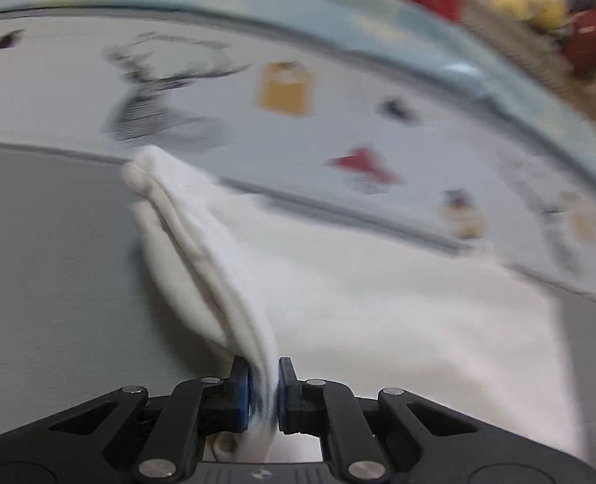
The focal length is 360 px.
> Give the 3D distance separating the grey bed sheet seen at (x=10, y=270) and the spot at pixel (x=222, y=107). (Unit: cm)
26.3 centimetres
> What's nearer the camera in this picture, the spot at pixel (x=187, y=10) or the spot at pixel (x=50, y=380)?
the spot at pixel (x=50, y=380)
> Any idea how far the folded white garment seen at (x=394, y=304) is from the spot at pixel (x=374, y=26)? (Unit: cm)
58.4 centimetres
